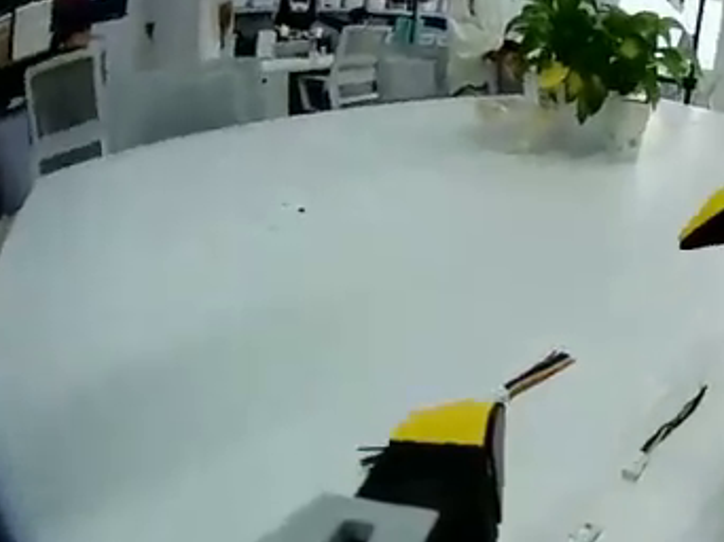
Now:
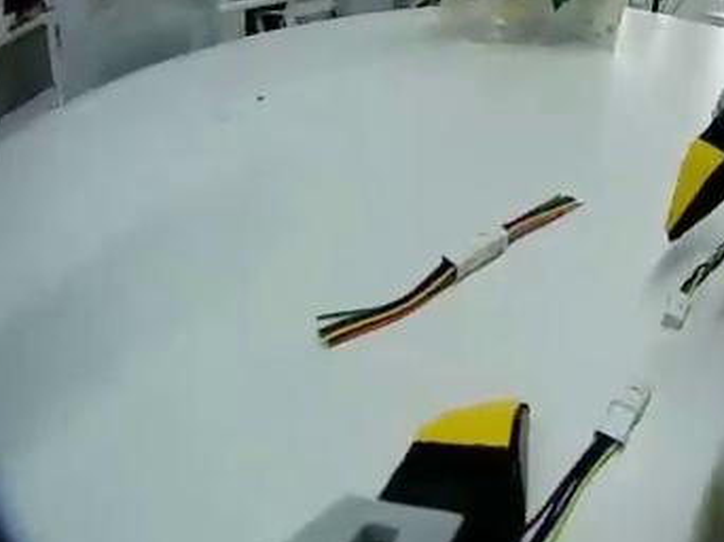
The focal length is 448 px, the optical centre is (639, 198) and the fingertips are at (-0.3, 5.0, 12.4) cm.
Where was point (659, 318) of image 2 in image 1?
[620, 470]
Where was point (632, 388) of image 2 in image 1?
[586, 525]
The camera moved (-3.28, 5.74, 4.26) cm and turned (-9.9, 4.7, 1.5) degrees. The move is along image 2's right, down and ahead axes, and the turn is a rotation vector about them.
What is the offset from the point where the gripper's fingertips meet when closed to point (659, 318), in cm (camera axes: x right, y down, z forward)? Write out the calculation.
Match in image 1: (620, 470)
Lens distortion: large, but it has little effect on this depth
Corrected for the turn = (620, 470) rotated by (9.9, -4.7, -1.5) degrees = (592, 375)
Shift in x = 592 - 659 = -67 px
Pixels from centre = 592 - 639 = -47 px
Depth = (focal length · move right - pixels from centre · move ahead) / shift = (448 · (-3.28) - (-47) · 4.26) / (-67) = (-1469.44 - (-200.22)) / (-67) = -1269.22 / (-67) = 18.9 cm
Right of the camera = (x - centre x) · depth / focal length = (659 - 639) · 18.9 / 448 = 0.8 cm
Down from the camera = (y - centre y) · depth / focal length = (318 - 198) · 18.9 / 448 = 5.1 cm
From the fingertips = (right, down, depth) - fingertips = (0.8, 5.1, 18.9) - (-0.3, 5.0, 12.4) = (1.1, 0.1, 6.5) cm
Between the fingers? no
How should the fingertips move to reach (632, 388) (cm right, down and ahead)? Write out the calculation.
Match in image 1: (586, 525)
Lens distortion: too large to triangulate
Estimated depth ≈ 14.8 cm
Right of the camera ≈ -0.3 cm
Down from the camera ≈ 6.7 cm
From the fingertips = (right, down, depth) - fingertips = (-0.3, 6.7, 14.8) - (-0.3, 5.0, 12.4) = (0.0, 1.7, 2.4) cm
Between the fingers? no
